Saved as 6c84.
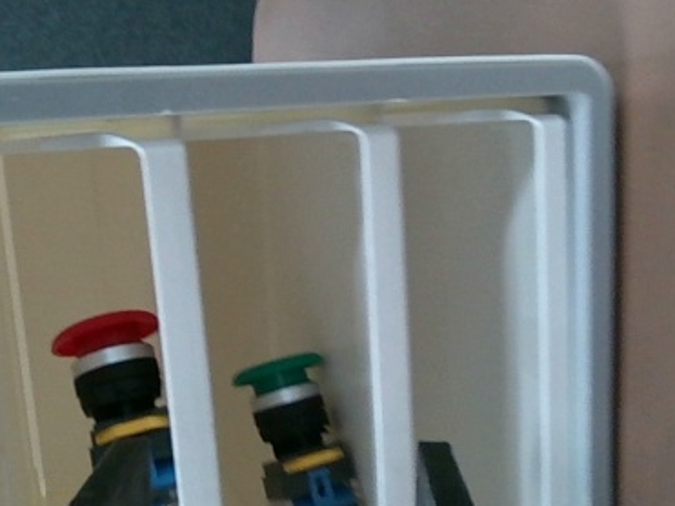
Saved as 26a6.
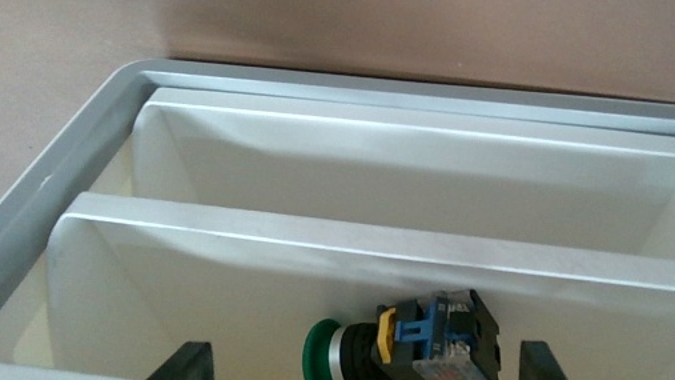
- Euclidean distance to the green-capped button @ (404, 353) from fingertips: 0.036 metres
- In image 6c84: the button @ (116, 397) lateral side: left
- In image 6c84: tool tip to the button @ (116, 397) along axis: 0.103 metres
